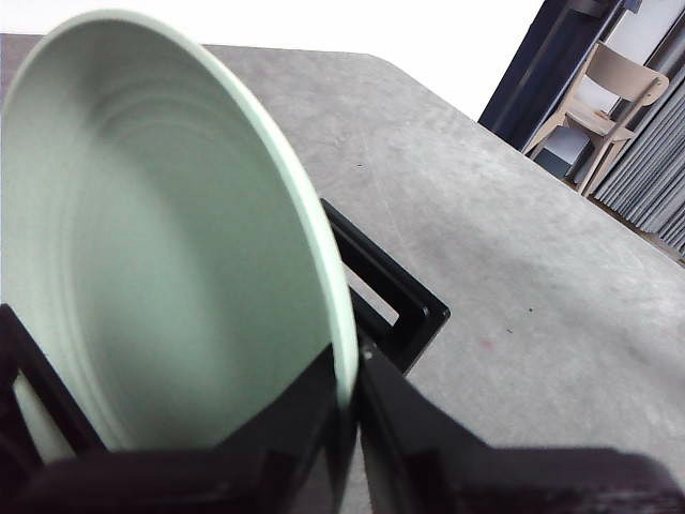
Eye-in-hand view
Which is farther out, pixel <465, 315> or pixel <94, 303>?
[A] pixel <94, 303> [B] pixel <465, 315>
B
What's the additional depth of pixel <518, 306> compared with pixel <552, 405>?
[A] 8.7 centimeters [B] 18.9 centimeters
A
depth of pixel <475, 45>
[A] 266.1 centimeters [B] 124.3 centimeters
B
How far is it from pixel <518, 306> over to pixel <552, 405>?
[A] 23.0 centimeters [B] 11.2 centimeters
B
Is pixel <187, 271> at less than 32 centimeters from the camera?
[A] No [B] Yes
B
